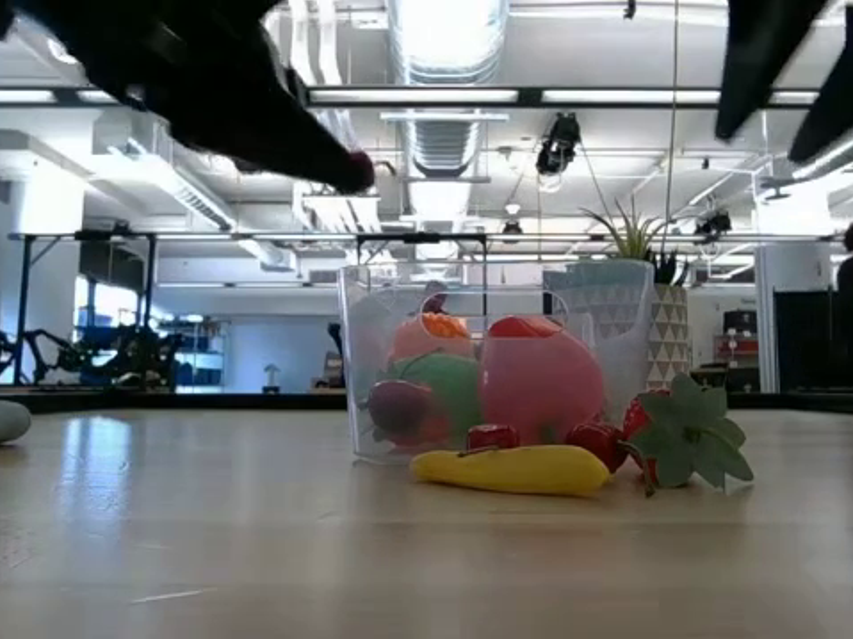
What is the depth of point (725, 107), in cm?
26.4
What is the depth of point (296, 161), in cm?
27.8
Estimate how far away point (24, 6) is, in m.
0.28
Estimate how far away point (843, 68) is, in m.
0.27
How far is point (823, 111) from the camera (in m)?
0.27
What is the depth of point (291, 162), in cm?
27.8
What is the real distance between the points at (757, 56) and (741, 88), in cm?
1.5
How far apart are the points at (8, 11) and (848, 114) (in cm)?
41.2
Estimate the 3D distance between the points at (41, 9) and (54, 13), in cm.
0.7
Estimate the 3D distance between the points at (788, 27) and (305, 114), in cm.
20.5
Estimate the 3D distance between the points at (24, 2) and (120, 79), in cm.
12.4
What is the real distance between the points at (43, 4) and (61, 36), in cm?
1.5
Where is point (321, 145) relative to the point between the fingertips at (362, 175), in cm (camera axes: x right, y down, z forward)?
-1.8, -1.0, -1.6
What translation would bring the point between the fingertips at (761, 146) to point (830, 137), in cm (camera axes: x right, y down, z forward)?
2.7, -0.2, -0.8
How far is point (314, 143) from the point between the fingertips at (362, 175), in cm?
2.9
